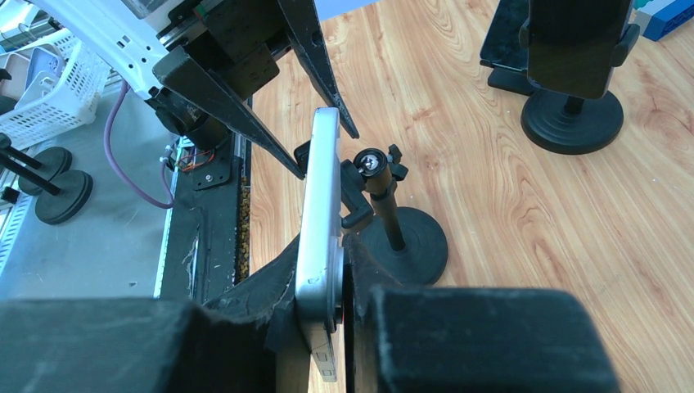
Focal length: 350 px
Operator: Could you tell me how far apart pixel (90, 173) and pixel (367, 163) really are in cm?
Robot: 66.9 cm.
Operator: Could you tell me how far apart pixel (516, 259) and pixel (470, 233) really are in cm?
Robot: 5.7 cm.
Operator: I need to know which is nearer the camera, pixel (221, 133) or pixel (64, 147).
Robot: Pixel (221, 133).
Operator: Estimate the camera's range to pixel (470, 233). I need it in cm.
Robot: 41.9 cm.
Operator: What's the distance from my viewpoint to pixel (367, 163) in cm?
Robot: 26.5 cm.
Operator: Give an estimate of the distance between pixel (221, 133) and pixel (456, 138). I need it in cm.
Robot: 38.1 cm.
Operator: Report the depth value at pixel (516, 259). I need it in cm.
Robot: 39.1 cm.
